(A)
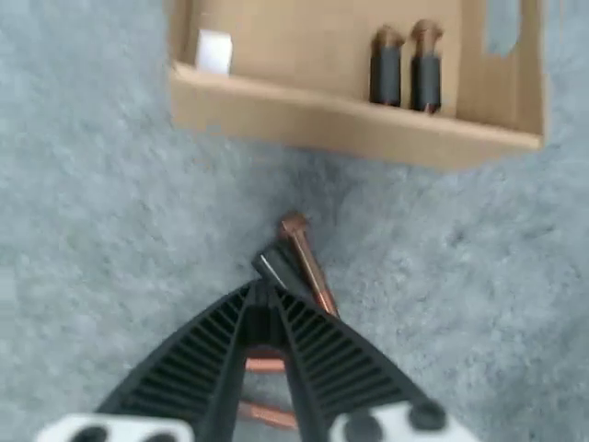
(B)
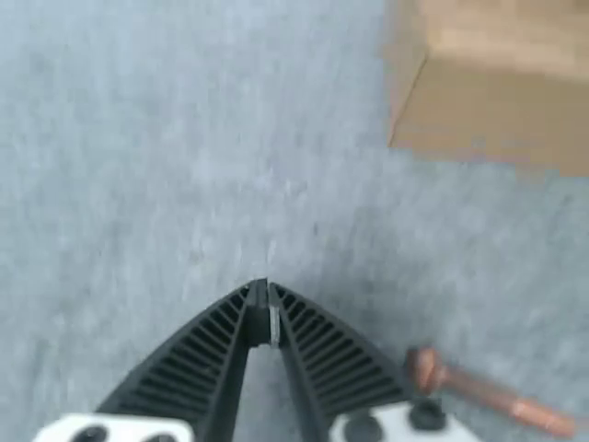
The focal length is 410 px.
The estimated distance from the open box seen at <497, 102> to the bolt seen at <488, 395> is 14.4 centimetres.
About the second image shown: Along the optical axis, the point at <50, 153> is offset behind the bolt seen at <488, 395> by 4.6 centimetres.
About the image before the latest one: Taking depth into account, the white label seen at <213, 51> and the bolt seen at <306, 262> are 13.1 centimetres apart.
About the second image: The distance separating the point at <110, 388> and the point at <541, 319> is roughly 20.3 centimetres.
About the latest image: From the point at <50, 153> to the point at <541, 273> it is 27.0 centimetres.
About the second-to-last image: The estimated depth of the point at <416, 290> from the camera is 26.3 centimetres.
